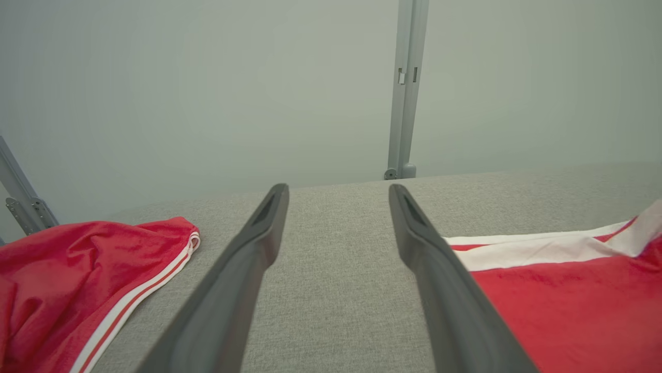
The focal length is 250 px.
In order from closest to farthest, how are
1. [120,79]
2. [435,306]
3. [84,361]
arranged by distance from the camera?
[435,306] → [84,361] → [120,79]

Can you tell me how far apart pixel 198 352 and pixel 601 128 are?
1.104 meters

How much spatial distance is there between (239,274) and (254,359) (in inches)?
5.96

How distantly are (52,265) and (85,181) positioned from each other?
23.31 inches

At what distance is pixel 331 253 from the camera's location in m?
0.258

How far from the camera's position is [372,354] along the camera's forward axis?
17.4 centimetres

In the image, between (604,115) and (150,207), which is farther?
(604,115)

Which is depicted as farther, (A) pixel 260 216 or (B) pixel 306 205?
(B) pixel 306 205

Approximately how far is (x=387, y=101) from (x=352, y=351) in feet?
1.859

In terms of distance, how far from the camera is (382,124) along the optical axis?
0.656 meters

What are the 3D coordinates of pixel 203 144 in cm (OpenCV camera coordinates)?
(-32.0, -8.5, 63.5)

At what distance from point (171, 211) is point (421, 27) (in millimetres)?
618

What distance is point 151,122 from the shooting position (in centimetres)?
59.7

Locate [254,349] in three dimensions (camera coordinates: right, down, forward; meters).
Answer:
(-0.055, 0.124, 0.180)

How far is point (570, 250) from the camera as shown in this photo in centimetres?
22.6

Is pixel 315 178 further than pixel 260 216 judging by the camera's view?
Yes

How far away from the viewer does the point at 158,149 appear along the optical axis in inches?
24.81

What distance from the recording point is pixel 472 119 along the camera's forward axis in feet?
2.238

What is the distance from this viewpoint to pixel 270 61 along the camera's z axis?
1.847 feet

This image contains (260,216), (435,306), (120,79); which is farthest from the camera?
(120,79)

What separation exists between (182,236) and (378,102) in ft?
1.701

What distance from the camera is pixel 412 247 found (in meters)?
0.083

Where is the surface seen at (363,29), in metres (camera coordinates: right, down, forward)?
(0.073, -0.327, 0.552)
